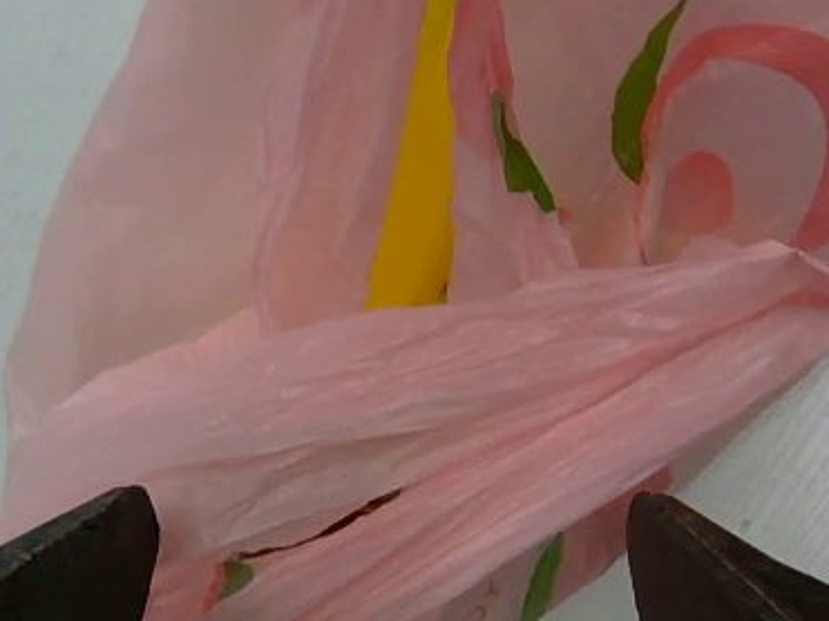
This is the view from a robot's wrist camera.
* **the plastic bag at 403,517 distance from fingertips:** 0.4 centimeters
